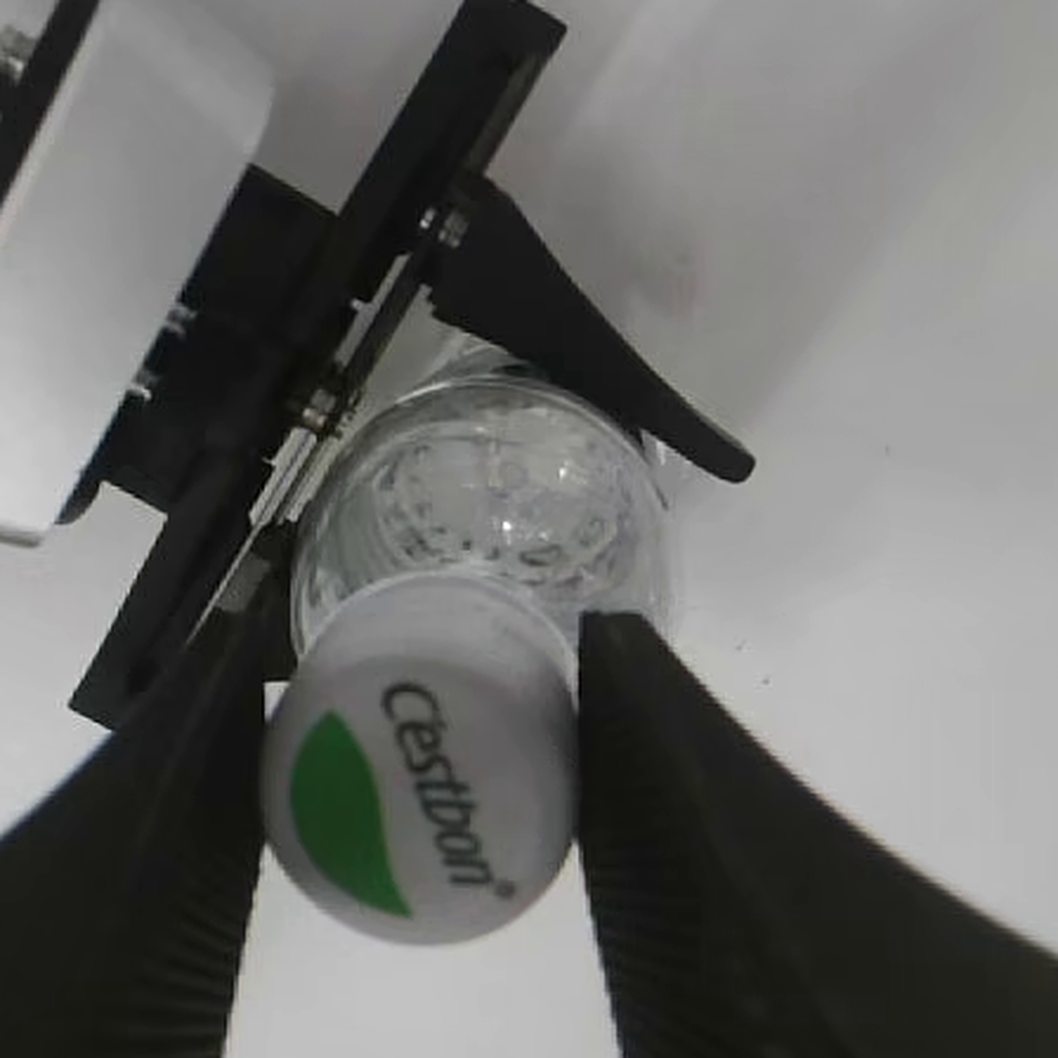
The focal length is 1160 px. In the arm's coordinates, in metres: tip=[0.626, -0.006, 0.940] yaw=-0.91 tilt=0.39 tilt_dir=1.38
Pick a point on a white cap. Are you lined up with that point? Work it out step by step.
White cap: pixel (421, 792)
Spot straight below the gripper: (427, 702)
Error right in the image ≈ 0.010 m
Error up in the image ≈ 0.010 m (measured in the arm's xy plane; from this camera angle, the point appears below the landing spot)
Image right, in the arm's axes = (cos(yaw), sin(yaw)) = (cos(-0.91), sin(-0.91)) = (0.614, -0.790)
Image up, in the arm's axes = (-sin(yaw), cos(yaw)) = (0.790, 0.614)
Move = error right * image right + error up * image up = 0.010 * (0.614, -0.790) + 0.010 * (0.790, 0.614) = (0.014, -0.002) m
New position = tip + move = (0.626, -0.006) + (0.014, -0.002) = (0.640, -0.008) m
Distance to move = sqrt(0.014^2 + (-0.002)^2) = 0.014 m
Lined up (within 0.02 m)? 0.014 < 0.02, so yes
